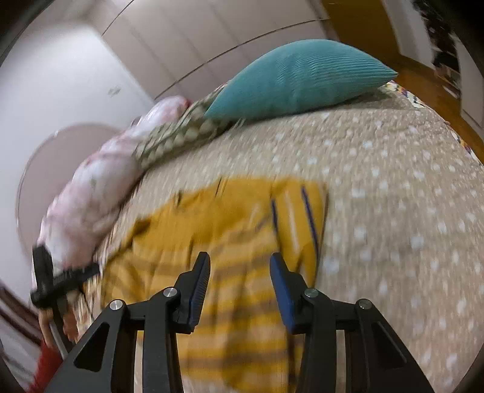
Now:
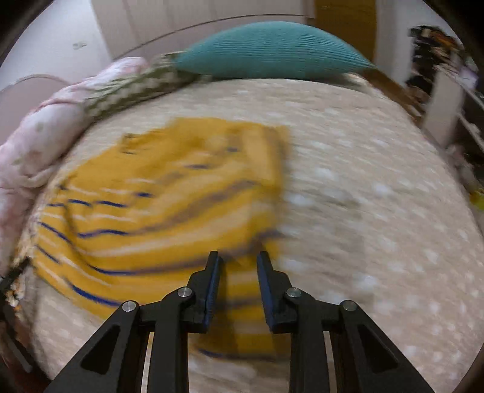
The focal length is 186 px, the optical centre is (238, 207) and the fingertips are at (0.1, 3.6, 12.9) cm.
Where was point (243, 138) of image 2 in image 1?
[282, 203]
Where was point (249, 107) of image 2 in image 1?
[286, 154]
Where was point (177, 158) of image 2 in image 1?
[224, 228]
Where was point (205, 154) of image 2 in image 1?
[248, 226]
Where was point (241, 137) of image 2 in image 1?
[279, 201]
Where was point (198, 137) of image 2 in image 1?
[241, 206]
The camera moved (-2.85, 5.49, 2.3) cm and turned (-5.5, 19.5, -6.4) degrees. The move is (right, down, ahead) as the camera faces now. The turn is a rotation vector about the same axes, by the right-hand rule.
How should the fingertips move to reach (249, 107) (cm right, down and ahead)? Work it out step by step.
Match in image 1: (286, 154)
Lens distortion: too large to triangulate
Depth ~ 28.5 cm
Right of the camera ~ 1.9 cm
Down from the camera ~ -17.1 cm
Offset = (right, down, depth) - fingertips = (1.9, -17.1, 28.5) - (0.1, 3.6, 12.9) = (1.8, -20.7, 15.6) cm
Is that point where the fingertips would close? no
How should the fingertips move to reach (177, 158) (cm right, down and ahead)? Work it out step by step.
Match in image 1: (224, 228)
Lens distortion: small
Without the rotation = (224, 228) rotated by (5.5, -19.5, 6.4) degrees = (155, 205)
Parallax in y = 205 - 158 = 47 px
Pixels from centre = 205 - 207 = -2 px
Depth = (focal length * move down - pixels from centre * move ahead) / parallax = (186 * 5.49 - (-2) * 2.3) / 47 = (1021.14 - (-4.6)) / 47 = 1025.74 / 47 = 21.8 cm
Right of the camera ~ -7.6 cm
Down from the camera ~ -6.1 cm
Offset = (right, down, depth) - fingertips = (-7.6, -6.1, 21.8) - (0.1, 3.6, 12.9) = (-7.7, -9.7, 8.9) cm
Is that point where the fingertips would close? no
